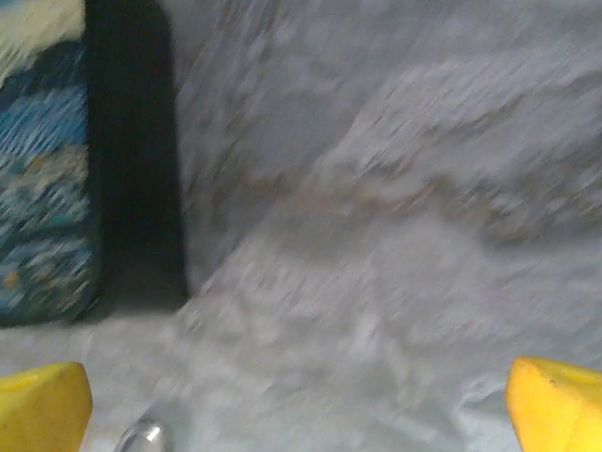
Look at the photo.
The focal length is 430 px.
Operator: Work out how far the spot at x=506, y=429 is from the camera's viewpoint. (in centimeters) Roughly is fine.
Robot: ~18 centimeters
Operator: Judging from the image, how far is the spot at x=506, y=429 from the spot at x=463, y=368? (in centimeters) Roughly is fine.
Robot: ~3 centimeters
Operator: I want to know how far the spot at x=25, y=230 is from the camera. (in centimeters) Roughly is fine.
Robot: ~13 centimeters
Operator: Which is further off, the spot at x=317, y=61 or the spot at x=447, y=325?
Robot: The spot at x=317, y=61
Operator: Pick the farther one: the spot at x=463, y=368 or the spot at x=165, y=174.
Robot: The spot at x=165, y=174
Operator: How far away from the viewer does the spot at x=286, y=105 sit? (in centimeters) Roughly is fine.
Robot: ~22 centimeters
Operator: Quick check: how far is the spot at x=286, y=105 from the spot at x=25, y=230? (in centimeters) Roughly is fine.
Robot: ~14 centimeters
